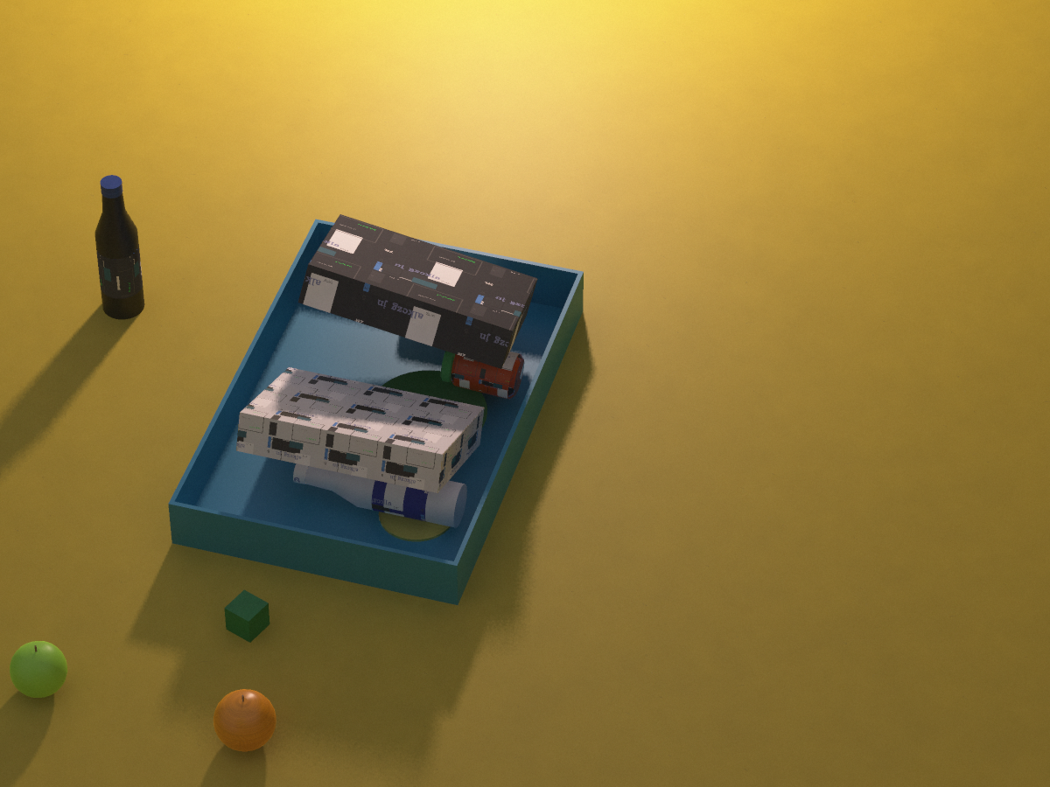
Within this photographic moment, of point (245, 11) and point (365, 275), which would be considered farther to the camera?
point (245, 11)

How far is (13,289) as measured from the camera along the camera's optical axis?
209.40 inches

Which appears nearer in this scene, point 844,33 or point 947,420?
point 947,420

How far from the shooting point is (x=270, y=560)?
4916mm

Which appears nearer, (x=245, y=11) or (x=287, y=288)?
(x=287, y=288)

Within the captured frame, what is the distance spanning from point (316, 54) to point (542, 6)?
1.213ft

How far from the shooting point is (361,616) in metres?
4.853

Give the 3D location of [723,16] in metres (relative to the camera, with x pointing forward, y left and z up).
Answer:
(5.780, -0.309, 0.589)

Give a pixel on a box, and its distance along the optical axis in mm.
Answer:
(418, 290), 5040 mm

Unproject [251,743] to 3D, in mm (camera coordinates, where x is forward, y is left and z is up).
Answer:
(4648, 343, -440)

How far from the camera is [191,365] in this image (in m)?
5.204

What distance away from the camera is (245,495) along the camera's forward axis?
16.444 feet

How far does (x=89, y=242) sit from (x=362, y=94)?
0.515 metres

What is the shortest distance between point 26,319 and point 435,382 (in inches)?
23.74

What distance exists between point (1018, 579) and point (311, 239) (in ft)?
3.725

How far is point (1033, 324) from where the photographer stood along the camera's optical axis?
207.19 inches

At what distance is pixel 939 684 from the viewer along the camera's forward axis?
476.7cm

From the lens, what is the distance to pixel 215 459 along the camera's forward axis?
198.77 inches
